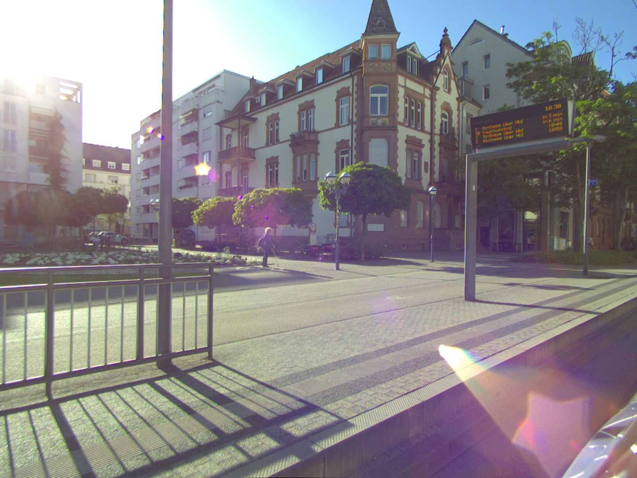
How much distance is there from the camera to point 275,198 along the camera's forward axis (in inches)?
1001

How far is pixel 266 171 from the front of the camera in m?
38.8

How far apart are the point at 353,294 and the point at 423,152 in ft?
86.3

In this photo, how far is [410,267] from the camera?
1760 centimetres

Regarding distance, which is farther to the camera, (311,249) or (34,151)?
(34,151)

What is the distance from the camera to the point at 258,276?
12.9m

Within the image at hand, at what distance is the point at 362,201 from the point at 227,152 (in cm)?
2367

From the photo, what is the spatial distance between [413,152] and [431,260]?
13458 millimetres

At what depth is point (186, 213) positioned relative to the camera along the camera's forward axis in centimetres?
3794

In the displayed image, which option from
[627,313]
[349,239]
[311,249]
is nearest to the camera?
[627,313]

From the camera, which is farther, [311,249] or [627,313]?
[311,249]

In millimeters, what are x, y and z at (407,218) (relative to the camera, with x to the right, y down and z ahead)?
(6992, -1590, 31761)

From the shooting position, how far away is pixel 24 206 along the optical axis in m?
36.0

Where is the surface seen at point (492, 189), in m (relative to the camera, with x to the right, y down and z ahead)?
(14.01, -3.90, 32.90)

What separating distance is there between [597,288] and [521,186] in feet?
78.9

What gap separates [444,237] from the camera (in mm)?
32908

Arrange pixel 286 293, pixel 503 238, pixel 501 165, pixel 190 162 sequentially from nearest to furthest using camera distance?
pixel 286 293 → pixel 501 165 → pixel 503 238 → pixel 190 162

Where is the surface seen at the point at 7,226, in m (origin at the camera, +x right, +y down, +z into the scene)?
(-34.80, -1.35, 42.18)

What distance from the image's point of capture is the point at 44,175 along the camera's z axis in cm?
4240

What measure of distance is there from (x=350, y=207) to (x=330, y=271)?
641 cm

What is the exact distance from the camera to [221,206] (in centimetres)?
3228

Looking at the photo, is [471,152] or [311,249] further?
[311,249]

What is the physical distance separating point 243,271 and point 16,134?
4119 centimetres
